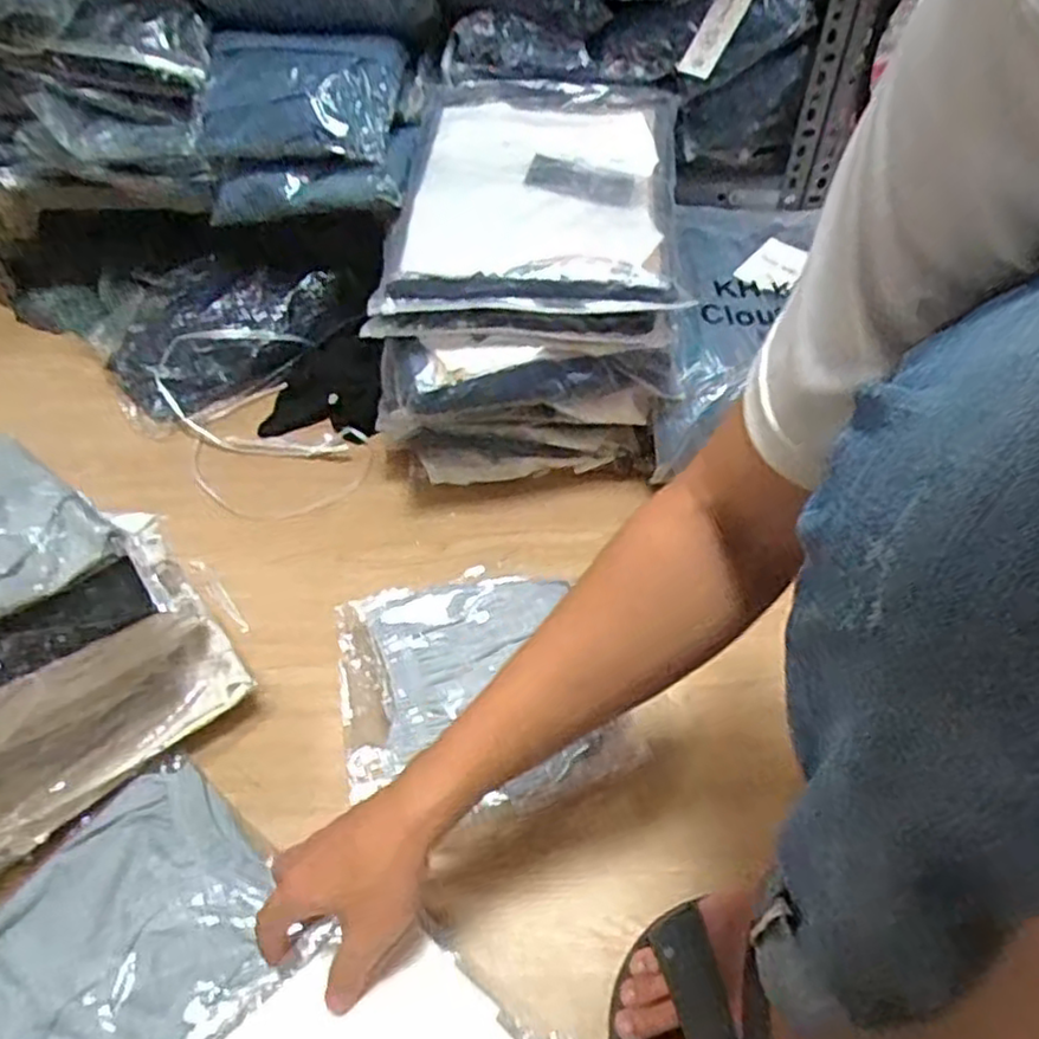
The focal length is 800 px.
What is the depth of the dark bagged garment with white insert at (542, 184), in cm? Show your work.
Opposite edges: (372, 296), (678, 296)
Real size ≈ 28.7 cm
Size in the image = 678 - 372 = 306 px
Distance = focal length * real size / size in the image = 800 * 28.7 / 306 = 75.0 cm
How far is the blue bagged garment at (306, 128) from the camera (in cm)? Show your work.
Opposite edges: (196, 110), (396, 110)
Real size ≈ 20.7 cm
Size in the image = 396 - 196 = 200 px
Distance = focal length * real size / size in the image = 800 * 20.7 / 200 = 82.8 cm
